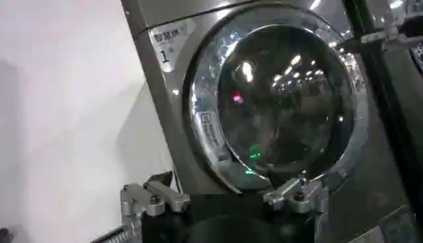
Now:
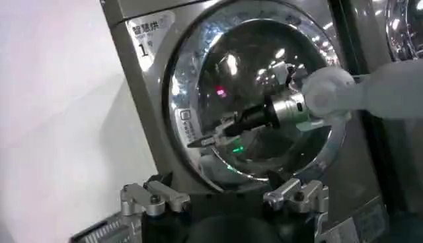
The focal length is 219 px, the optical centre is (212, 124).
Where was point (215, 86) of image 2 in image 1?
[232, 93]
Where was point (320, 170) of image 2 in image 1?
[340, 178]
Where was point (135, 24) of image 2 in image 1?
[157, 32]
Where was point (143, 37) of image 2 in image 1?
[165, 44]
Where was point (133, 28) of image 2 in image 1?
[155, 36]
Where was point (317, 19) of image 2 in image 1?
[334, 24]
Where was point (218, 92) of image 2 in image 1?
[234, 99]
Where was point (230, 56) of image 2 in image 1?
[245, 63]
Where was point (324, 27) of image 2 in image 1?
[341, 33]
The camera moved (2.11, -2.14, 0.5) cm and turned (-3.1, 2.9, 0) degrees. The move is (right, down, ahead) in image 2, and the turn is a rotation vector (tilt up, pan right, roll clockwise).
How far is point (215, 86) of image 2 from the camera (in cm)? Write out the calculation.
Match in image 1: (232, 93)
Lens distortion: small
Corrected for the turn = (232, 93) rotated by (3.1, -2.9, 0) degrees = (221, 81)
Disparity in x = 221 - 215 = 6 px, too small to triangulate
Depth ≈ 60.8 cm
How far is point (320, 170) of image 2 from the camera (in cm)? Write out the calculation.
Match in image 1: (340, 178)
Lens distortion: small
Corrected for the turn = (340, 178) rotated by (3.1, -2.9, 0) degrees = (324, 164)
Disparity in y = 164 - 170 = -6 px, too small to triangulate
Depth ≈ 62.2 cm
